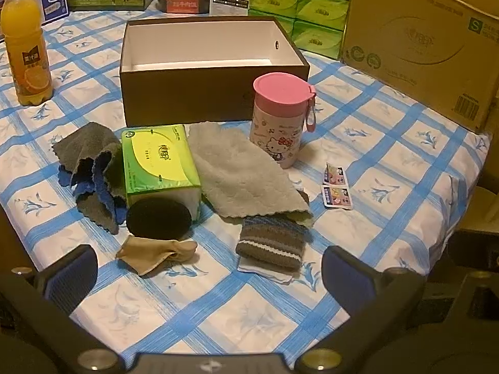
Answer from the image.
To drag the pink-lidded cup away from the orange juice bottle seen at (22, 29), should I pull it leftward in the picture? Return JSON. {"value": "no"}
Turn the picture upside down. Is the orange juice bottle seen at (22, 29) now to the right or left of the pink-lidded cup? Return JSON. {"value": "right"}
